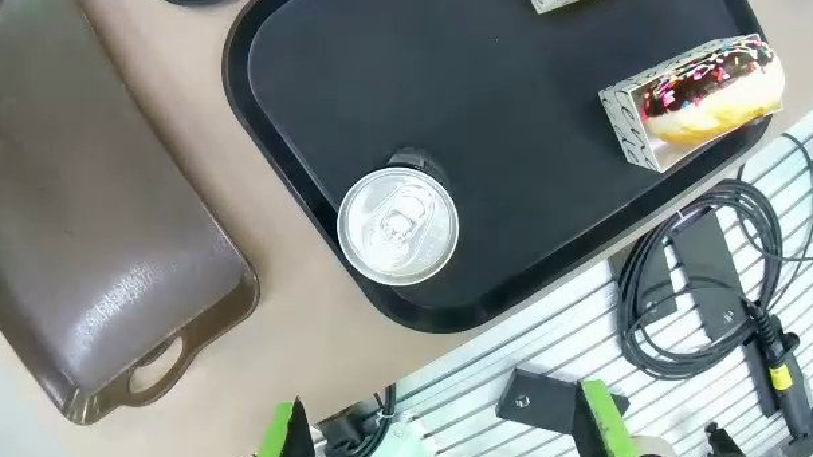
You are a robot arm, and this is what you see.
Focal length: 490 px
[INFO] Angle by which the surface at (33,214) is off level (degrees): 0°
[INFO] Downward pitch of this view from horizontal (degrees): 74°
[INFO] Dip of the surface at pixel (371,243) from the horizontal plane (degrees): 9°
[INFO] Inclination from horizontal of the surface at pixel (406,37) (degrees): 1°
